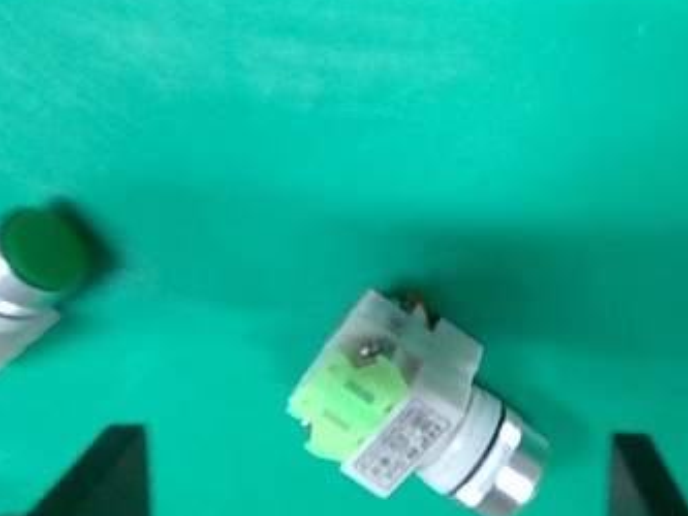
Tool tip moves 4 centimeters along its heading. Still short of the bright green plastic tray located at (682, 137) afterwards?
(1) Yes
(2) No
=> (2) No
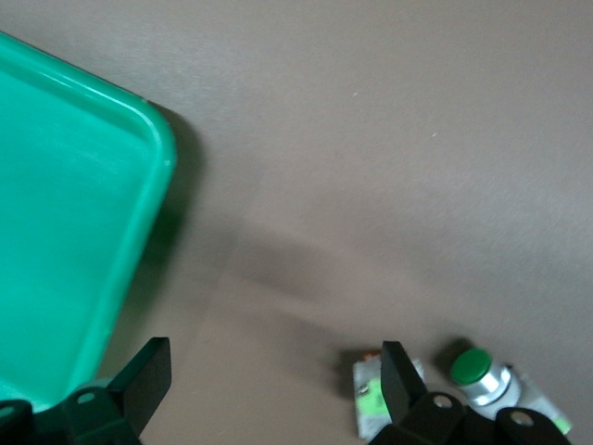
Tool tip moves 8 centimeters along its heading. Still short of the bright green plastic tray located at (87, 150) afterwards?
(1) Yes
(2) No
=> (2) No
